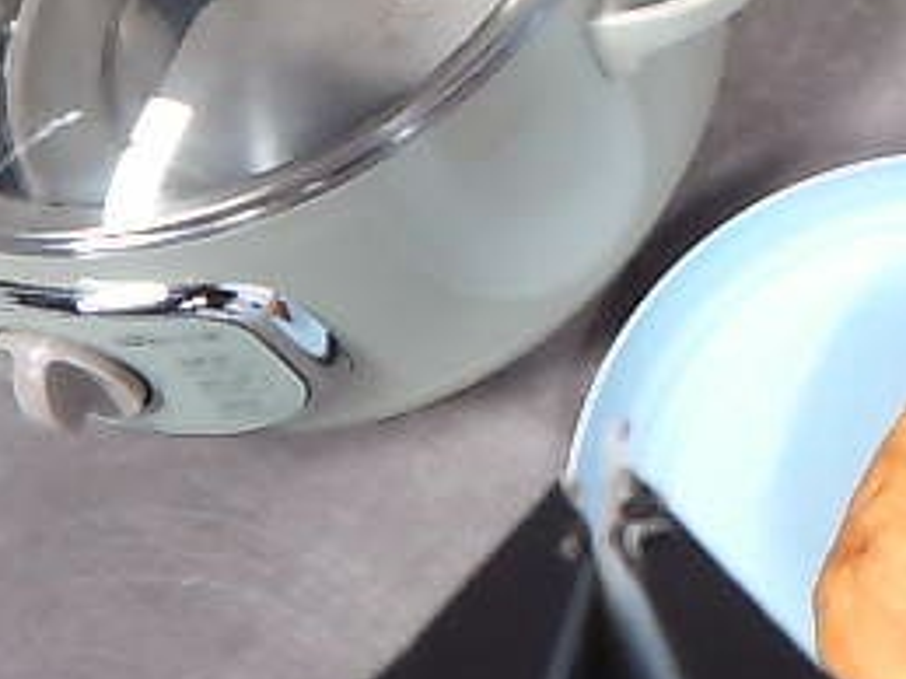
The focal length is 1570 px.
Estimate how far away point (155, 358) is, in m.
0.368
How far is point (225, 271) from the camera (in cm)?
34.9
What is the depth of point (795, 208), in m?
0.434
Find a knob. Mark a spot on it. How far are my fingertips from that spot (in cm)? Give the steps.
Where the fingertips would meet: pixel (600, 516), depth: about 13.4 cm
Knob: pixel (71, 383), depth: about 37.5 cm
Forward = object depth - fingertip depth = 37.5 - 13.4 = 24.1 cm
Right of the fingertips: about -12.6 cm
Down from the fingertips: about 1.5 cm
Straight-line distance = sqrt(forward^2 + right^2 + down^2) = sqrt(24.1^2 + (-12.6)^2 + 1.5^2) = 27.2 cm
